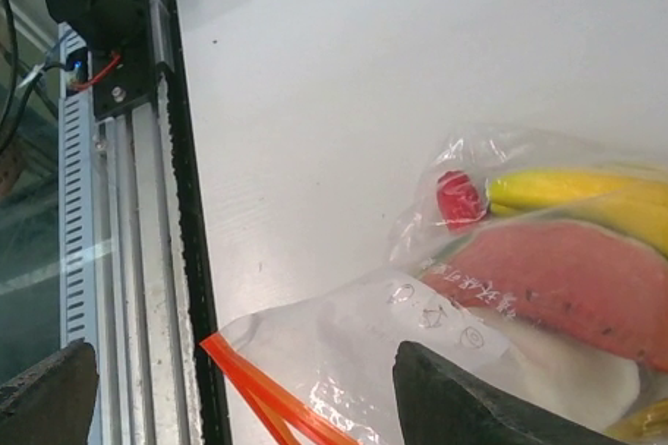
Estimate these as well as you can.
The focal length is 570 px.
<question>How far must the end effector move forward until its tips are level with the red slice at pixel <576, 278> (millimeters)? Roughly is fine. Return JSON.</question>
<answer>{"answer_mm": 108}</answer>
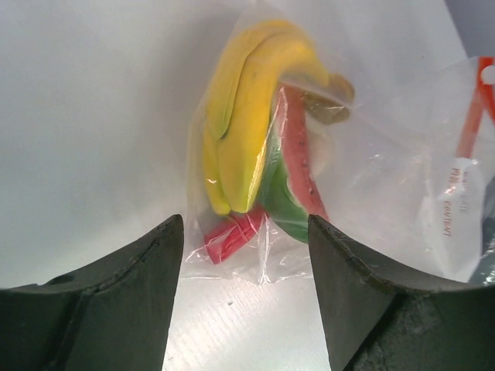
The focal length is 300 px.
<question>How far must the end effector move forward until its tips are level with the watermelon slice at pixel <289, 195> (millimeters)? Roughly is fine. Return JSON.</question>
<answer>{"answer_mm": 49}</answer>
